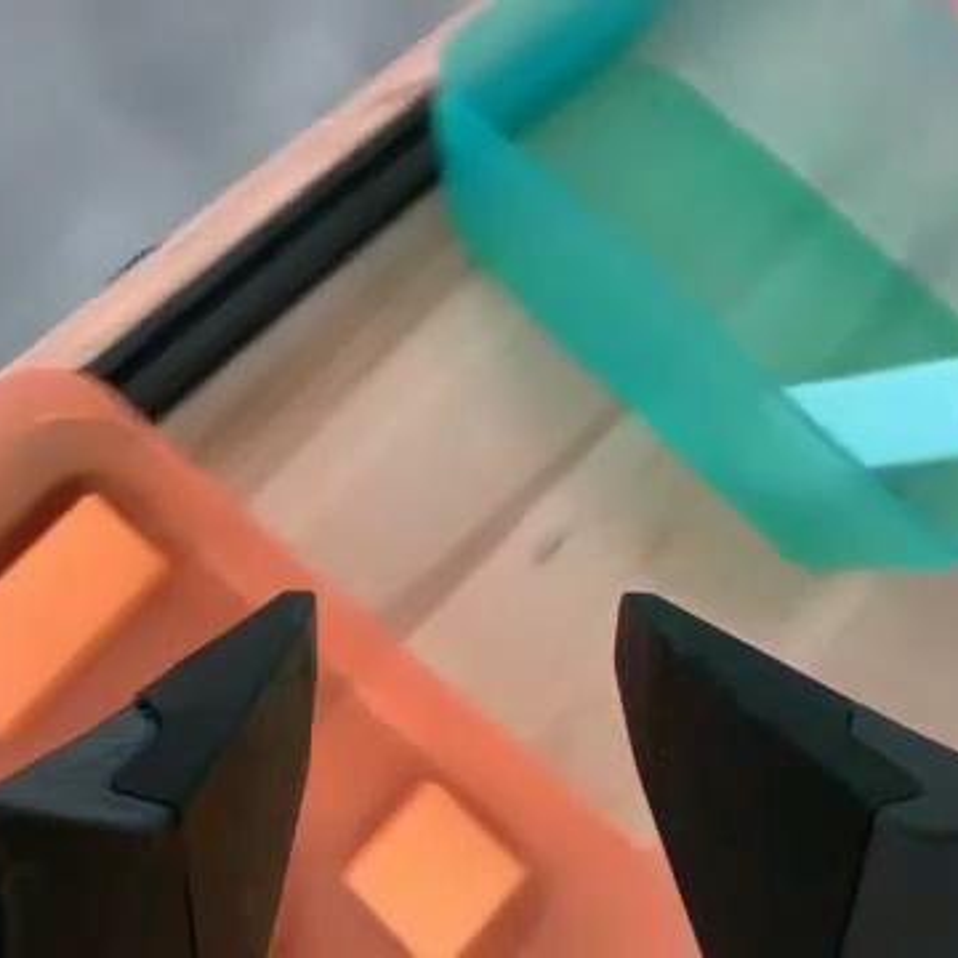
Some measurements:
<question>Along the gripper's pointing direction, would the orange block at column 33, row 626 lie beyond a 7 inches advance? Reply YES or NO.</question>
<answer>NO.</answer>
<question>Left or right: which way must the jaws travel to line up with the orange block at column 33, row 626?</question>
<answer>Left.</answer>
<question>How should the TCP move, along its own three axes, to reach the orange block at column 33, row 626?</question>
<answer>4.1 inches left, 2.1 inches down, 3.8 inches forward.</answer>
